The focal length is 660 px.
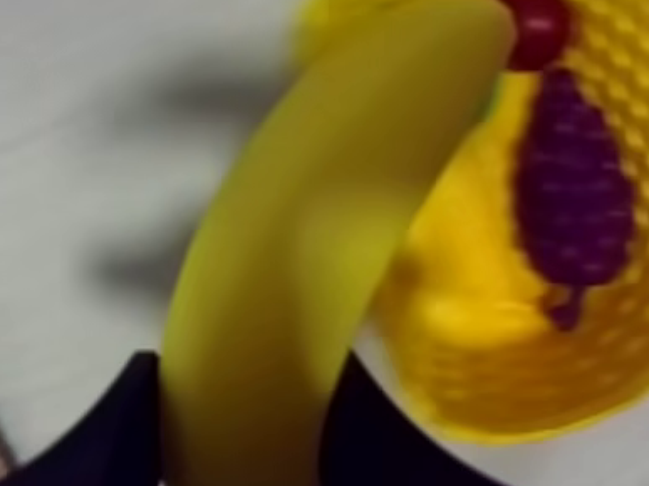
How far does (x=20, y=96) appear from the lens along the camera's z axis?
0.330 m

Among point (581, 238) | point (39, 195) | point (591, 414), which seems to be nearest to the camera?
point (591, 414)

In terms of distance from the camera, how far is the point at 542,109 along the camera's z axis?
317mm

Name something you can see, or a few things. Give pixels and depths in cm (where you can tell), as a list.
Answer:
- banana (306, 243)
- small red fruit (537, 22): 30.1 cm

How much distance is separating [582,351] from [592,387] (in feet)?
0.120

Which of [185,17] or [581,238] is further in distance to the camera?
[185,17]

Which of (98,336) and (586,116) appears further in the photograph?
(98,336)

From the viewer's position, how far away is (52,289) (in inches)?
13.14

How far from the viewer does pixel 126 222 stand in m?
0.335

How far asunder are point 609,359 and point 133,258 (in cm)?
24.4

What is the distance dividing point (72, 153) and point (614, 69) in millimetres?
291

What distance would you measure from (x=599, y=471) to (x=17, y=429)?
1.124 ft

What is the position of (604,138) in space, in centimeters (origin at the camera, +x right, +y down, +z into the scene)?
(14.1, -5.1, 30.4)

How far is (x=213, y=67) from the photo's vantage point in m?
0.334

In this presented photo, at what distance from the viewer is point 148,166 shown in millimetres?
334

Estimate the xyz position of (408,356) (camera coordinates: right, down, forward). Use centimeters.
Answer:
(3.7, 4.9, 28.0)

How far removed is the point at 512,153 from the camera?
0.339 metres

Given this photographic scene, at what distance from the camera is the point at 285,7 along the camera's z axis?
1.099 feet
